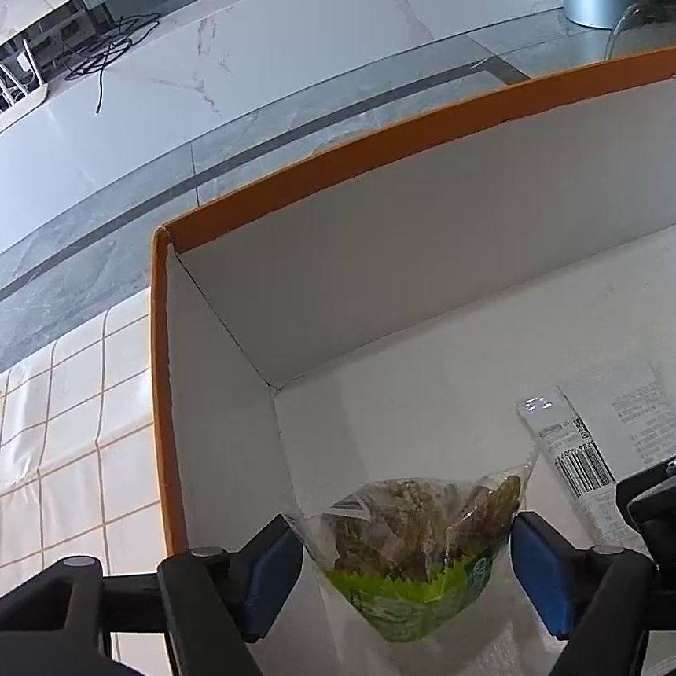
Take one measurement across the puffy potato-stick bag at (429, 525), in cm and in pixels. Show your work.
Real span ~ 3.7 cm
Endpoints: (401, 478), (475, 599)
Span in pixels = sqrt((475 - 401)**2 + (599 - 478)**2) = 142 px
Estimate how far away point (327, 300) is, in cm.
26.6
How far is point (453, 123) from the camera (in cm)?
21.5
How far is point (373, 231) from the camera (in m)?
0.243
